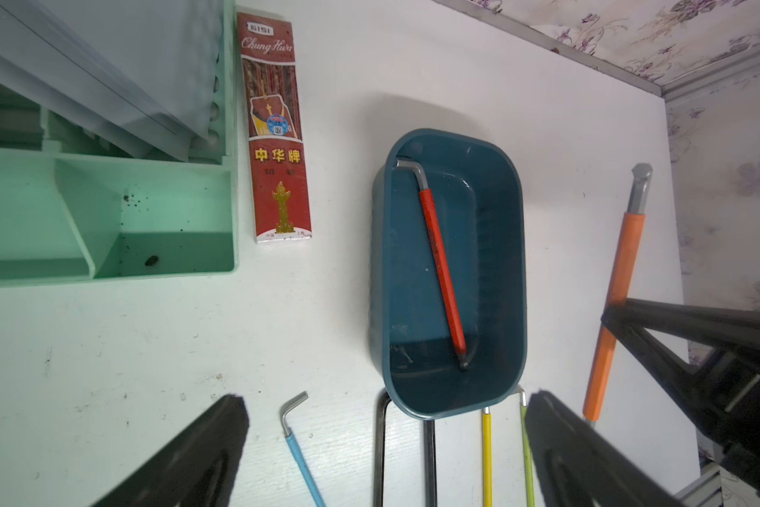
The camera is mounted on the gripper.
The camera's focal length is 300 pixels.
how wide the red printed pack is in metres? 0.044 m
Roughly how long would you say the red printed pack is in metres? 0.191 m
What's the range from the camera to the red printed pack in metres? 0.268 m
